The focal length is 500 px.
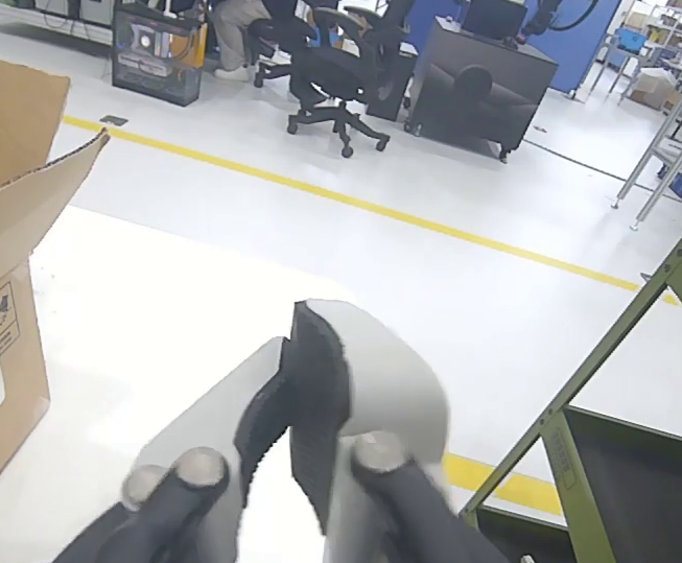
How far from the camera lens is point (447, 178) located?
3.028 meters

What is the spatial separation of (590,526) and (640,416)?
125.5 centimetres

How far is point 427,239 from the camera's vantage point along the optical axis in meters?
2.343

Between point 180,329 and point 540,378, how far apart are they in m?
1.511

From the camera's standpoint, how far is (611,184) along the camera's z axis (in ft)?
12.404

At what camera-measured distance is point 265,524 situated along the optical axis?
0.378m

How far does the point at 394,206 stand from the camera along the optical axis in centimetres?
253.3

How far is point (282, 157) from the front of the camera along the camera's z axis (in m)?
2.663

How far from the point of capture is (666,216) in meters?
3.522

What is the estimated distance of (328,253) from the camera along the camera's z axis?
6.634 feet

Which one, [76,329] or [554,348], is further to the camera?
[554,348]

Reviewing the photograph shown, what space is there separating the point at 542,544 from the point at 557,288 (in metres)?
1.477

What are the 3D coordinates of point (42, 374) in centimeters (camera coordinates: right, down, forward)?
(-24.5, 7.5, 37.9)

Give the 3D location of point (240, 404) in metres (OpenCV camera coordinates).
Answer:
(-0.022, 0.026, 0.101)

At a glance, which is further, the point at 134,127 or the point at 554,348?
the point at 134,127

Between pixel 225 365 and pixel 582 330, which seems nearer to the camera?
pixel 225 365

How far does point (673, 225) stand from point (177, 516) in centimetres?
400.0

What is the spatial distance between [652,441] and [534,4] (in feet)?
11.217

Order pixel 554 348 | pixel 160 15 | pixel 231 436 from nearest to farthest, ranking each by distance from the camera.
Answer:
pixel 231 436 < pixel 554 348 < pixel 160 15

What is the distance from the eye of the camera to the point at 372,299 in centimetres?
185.3

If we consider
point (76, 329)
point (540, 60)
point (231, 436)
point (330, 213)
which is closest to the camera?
point (231, 436)

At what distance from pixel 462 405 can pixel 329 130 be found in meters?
2.119

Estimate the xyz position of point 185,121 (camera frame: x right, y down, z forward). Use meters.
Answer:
(-0.860, -0.846, 2.724)
